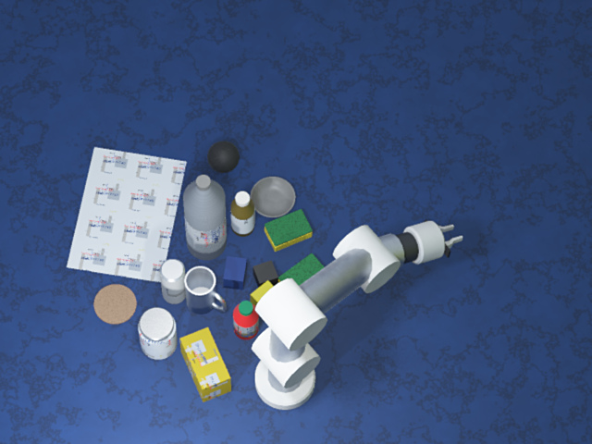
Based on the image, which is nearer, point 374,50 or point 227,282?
point 227,282

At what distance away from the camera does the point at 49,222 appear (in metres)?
4.396

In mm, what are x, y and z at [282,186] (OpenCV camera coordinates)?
(-30, -79, 4431)

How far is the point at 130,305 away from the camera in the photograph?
431.4 cm

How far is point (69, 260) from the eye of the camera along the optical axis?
14.304 ft

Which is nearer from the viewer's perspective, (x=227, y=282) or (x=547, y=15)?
(x=227, y=282)

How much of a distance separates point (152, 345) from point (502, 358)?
29.70 inches

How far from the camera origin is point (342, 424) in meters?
4.217

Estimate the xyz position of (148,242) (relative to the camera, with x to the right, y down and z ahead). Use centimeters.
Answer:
(-32.5, 4.6, 438.0)

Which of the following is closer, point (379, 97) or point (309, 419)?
point (309, 419)

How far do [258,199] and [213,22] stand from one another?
0.466m

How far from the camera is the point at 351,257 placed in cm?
408.9

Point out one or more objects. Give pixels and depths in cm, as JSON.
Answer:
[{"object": "block", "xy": [235, 273], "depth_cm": 430.1}]

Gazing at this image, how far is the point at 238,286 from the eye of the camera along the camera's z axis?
4.322 meters

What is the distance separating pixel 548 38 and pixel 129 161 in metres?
1.012

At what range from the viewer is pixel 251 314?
4199 millimetres

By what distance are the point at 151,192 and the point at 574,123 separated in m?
0.973

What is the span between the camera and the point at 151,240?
438.2 cm
